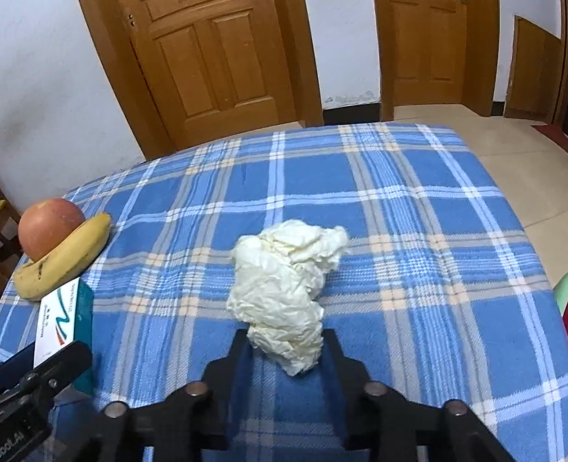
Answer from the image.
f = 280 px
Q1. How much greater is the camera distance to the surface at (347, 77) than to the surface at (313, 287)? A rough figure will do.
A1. 117 cm

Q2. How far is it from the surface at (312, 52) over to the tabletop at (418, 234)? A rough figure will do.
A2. 134 cm

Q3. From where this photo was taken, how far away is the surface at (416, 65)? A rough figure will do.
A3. 145 cm

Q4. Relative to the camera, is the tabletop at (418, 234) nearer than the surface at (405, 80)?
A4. yep

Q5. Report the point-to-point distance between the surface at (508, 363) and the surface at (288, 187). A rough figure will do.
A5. 19 cm

